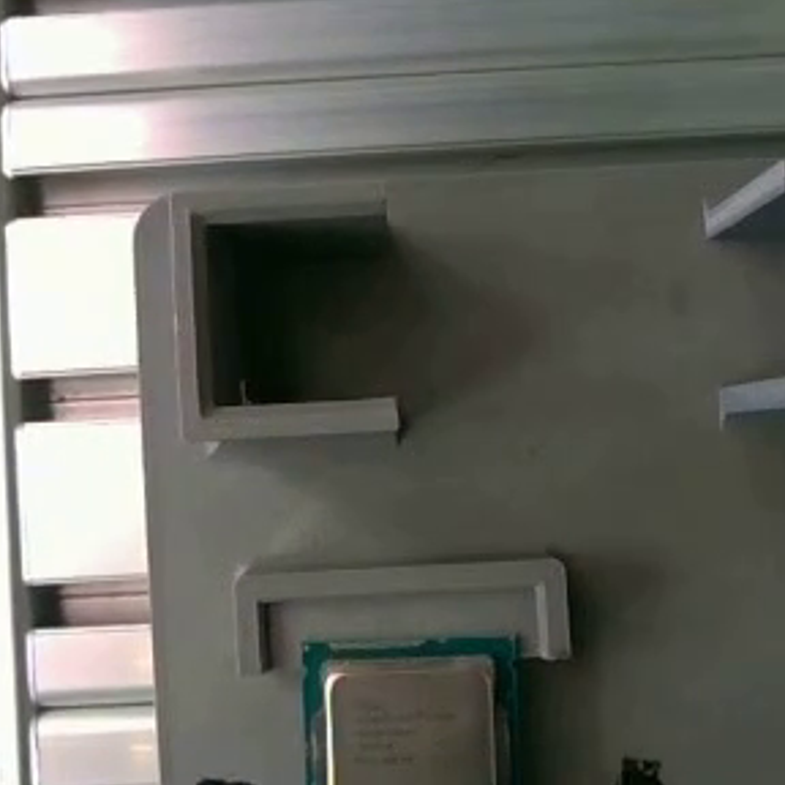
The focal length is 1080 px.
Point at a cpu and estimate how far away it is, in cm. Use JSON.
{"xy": [412, 742], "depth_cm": 18.5}
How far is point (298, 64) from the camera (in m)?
0.211
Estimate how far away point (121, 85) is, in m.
0.212
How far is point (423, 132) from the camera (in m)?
0.210
